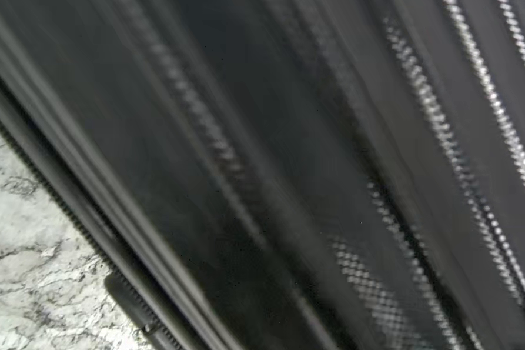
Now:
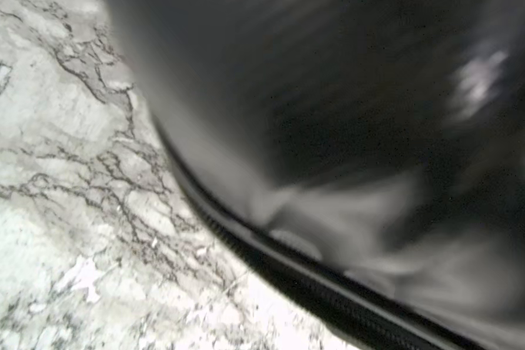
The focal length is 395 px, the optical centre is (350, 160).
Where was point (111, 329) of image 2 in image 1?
out of view
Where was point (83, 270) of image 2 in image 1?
out of view
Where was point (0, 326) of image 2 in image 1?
out of view
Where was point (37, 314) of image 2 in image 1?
out of view
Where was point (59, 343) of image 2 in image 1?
out of view
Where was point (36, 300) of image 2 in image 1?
out of view
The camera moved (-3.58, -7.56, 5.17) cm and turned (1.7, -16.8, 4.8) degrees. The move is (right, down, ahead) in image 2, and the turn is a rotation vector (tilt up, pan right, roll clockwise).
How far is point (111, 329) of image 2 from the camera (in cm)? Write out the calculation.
In image 1: out of view, so can't triangulate
Depth ≈ 19.4 cm
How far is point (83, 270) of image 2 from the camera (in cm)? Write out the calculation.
In image 1: out of view, so can't triangulate
Depth ≈ 19.6 cm
